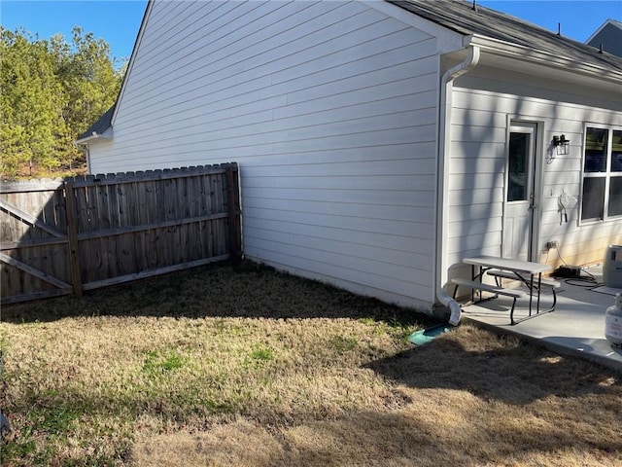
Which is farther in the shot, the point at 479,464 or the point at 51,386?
the point at 51,386

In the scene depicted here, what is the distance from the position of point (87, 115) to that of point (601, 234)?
1136 inches

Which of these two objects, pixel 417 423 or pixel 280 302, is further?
pixel 280 302

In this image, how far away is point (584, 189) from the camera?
6617 mm

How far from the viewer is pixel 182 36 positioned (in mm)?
9492

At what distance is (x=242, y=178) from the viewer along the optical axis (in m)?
7.92

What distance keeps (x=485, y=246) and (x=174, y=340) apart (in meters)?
3.65

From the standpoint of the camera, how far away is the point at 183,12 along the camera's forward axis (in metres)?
9.32

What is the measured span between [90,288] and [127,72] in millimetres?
8320

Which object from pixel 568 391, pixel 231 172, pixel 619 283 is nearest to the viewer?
pixel 568 391

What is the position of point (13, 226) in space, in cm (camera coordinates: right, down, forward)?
(-379, -9, 562)

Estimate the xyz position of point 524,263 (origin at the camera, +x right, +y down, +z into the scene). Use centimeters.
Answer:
(231, 32, 478)

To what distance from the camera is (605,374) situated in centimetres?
350

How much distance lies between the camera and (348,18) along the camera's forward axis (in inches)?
217

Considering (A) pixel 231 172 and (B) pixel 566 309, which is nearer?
(B) pixel 566 309

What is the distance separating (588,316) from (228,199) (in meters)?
5.60

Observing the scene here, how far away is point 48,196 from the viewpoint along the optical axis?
5.86m

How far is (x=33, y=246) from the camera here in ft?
18.9

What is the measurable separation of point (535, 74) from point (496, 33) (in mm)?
863

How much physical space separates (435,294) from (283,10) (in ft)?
15.5

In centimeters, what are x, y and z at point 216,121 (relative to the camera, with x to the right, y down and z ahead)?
(-183, -217, 852)

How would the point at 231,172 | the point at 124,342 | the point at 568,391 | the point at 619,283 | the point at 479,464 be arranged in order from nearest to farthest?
the point at 479,464
the point at 568,391
the point at 124,342
the point at 619,283
the point at 231,172

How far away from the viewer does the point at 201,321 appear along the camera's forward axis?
5066 mm
